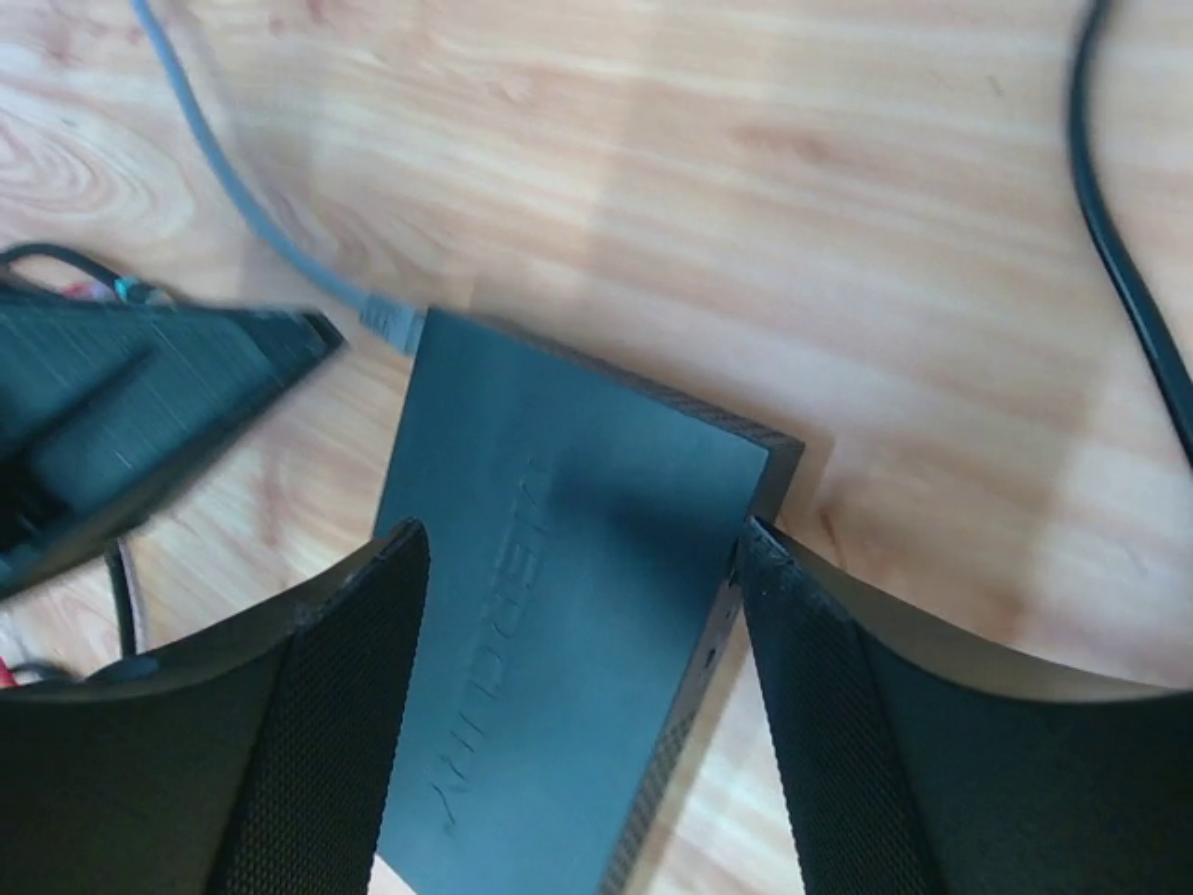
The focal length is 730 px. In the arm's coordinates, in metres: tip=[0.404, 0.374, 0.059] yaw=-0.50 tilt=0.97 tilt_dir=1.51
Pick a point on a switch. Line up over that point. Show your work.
Switch: at (560, 616)
Where the gripper would land: (618, 534)
Error right in the picture ≈ -0.016 m
Error up in the picture ≈ -0.020 m
Picture right, in the arm's axes = (cos(yaw), sin(yaw)) = (cos(-0.50), sin(-0.50)) = (0.878, -0.479)
Picture up, in the arm's axes = (-sin(yaw), cos(yaw)) = (0.479, 0.878)
Move = error right × picture right + error up × picture up = -0.016 × (0.878, -0.479) + (-0.020) × (0.479, 0.878) = (-0.024, -0.010) m
Target = tip + move = (0.404, 0.374) + (-0.024, -0.010) = (0.380, 0.364) m
Distance to move = √((-0.024)² + (-0.010)²) = 0.026 m
Lined up already (within 0.02 m)? 0.026 ≥ 0.02, so no
